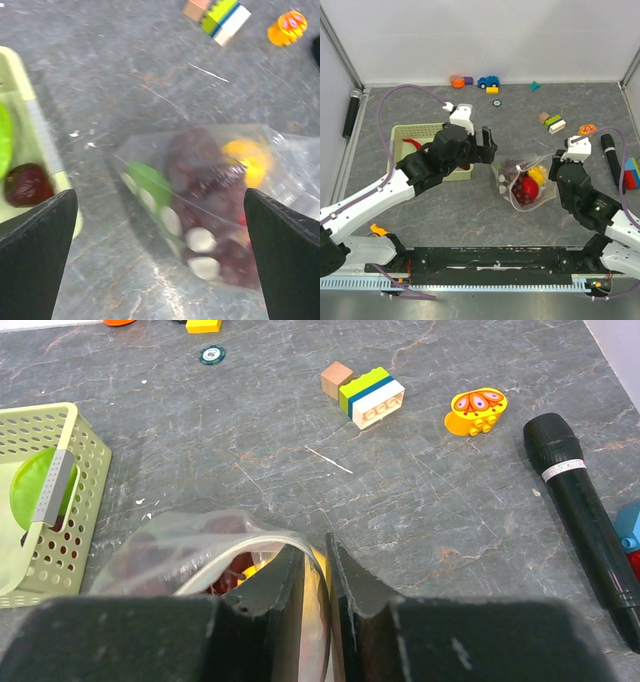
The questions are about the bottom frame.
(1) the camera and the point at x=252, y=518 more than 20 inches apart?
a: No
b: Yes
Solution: a
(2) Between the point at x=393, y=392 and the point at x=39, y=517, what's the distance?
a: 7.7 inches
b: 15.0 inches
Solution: b
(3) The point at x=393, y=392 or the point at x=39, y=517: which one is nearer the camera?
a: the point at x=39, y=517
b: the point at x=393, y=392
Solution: a
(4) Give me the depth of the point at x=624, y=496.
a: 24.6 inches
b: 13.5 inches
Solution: b
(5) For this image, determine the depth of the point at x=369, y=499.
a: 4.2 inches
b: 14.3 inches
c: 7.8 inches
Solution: b
